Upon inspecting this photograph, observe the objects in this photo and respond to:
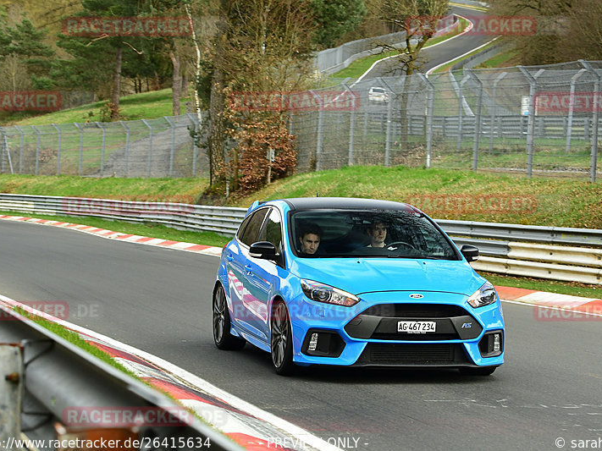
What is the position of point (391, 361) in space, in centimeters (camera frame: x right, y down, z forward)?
(73, 110, 1566)

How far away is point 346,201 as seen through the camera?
62.9 ft

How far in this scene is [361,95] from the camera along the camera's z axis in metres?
60.2

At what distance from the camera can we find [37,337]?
799 cm

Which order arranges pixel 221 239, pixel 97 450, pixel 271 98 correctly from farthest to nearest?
pixel 271 98 > pixel 221 239 > pixel 97 450

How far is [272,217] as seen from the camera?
19.4m

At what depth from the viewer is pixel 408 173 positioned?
2167 inches

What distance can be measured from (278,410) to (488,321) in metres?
2.95

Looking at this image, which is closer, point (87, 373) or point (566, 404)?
point (87, 373)

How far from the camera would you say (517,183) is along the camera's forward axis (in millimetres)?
46259

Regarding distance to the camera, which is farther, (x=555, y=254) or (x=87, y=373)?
(x=555, y=254)

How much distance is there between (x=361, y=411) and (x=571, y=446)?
2290mm

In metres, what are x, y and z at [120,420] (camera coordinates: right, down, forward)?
(-0.56, 0.61, 6.00)

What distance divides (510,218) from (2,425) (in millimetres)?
35038

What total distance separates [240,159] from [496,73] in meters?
24.5

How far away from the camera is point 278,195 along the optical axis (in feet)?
211

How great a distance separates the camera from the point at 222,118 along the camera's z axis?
71.7m

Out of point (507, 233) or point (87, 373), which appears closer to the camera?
point (87, 373)

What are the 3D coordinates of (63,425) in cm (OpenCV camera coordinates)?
(-86, 72, 699)

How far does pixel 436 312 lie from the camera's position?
15.8 meters

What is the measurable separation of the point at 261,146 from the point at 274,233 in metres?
51.6

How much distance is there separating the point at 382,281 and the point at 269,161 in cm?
5378

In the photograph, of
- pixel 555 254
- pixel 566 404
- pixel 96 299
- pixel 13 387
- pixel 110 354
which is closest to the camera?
pixel 13 387
